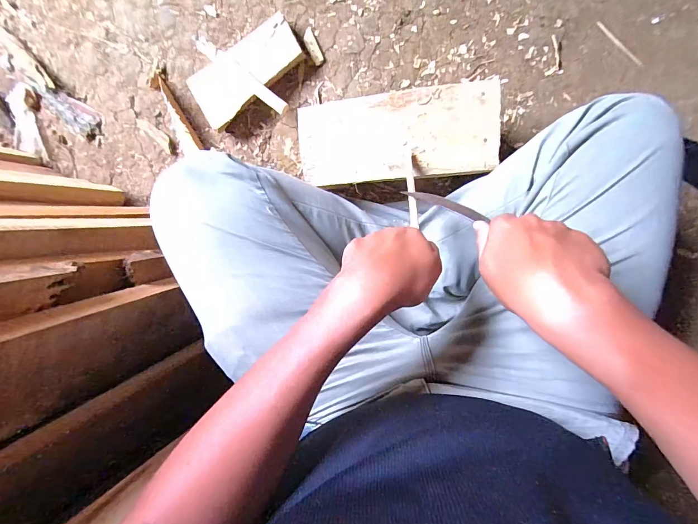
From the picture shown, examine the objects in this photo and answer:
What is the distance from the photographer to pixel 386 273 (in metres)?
0.280

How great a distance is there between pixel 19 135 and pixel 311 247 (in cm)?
65.3

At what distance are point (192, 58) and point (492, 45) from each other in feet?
1.680

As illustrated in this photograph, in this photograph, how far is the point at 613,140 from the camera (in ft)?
1.133

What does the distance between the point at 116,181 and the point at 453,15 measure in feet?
2.209

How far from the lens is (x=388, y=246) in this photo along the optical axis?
0.310 metres

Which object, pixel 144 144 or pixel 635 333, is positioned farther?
pixel 144 144

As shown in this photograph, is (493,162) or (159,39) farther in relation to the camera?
(159,39)

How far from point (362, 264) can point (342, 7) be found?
20.23 inches

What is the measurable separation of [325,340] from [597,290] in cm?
19.1

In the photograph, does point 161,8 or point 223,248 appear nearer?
point 223,248

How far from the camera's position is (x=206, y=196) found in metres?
0.406

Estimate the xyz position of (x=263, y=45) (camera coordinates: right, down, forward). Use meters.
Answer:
(-0.139, -0.350, 0.557)

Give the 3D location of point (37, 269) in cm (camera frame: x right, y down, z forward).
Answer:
(-33.9, 0.8, 37.5)

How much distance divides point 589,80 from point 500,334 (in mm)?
459

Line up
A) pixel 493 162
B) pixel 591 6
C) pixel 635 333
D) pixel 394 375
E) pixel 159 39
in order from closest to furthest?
pixel 635 333
pixel 394 375
pixel 493 162
pixel 591 6
pixel 159 39

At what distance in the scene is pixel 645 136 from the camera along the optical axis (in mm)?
339

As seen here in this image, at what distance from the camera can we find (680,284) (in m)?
0.584

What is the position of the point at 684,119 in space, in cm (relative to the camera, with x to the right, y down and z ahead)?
(54.2, -23.0, 55.5)

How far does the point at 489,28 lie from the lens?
22.04 inches

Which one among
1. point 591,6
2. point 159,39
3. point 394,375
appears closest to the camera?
point 394,375

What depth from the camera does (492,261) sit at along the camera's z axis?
291mm

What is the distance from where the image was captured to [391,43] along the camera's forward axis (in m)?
0.575
